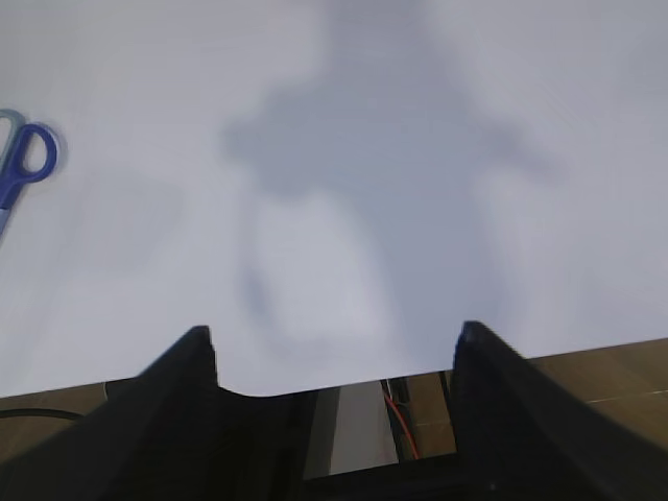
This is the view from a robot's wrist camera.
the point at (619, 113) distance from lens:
0.280 m
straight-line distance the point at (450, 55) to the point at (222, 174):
0.146 m
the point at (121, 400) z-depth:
0.085 m
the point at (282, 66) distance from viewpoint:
0.294 m
